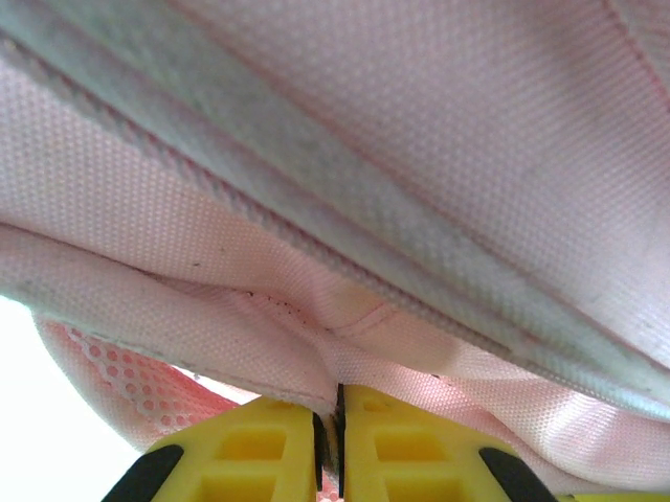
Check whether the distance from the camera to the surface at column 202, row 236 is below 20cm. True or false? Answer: True.
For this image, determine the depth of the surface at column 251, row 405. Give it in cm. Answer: About 7.8cm.
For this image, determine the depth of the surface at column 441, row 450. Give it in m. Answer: About 0.066m from the camera.
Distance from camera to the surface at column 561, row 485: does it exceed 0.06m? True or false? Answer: True.
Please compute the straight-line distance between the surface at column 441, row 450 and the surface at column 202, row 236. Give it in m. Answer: Close to 0.052m.
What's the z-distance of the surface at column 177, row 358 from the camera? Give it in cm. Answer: 7.2cm.
